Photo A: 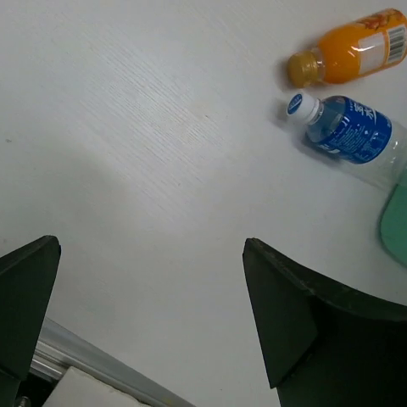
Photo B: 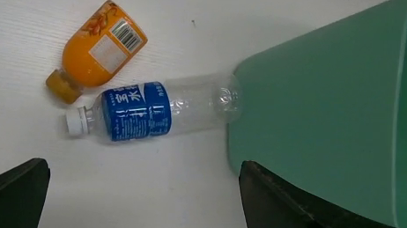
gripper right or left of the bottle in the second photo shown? right
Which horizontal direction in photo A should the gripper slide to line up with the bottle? right
